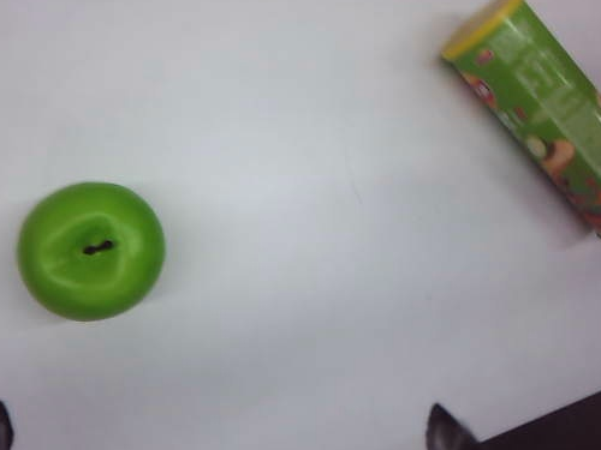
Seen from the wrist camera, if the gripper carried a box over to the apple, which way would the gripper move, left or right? left
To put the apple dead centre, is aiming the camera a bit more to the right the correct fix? no
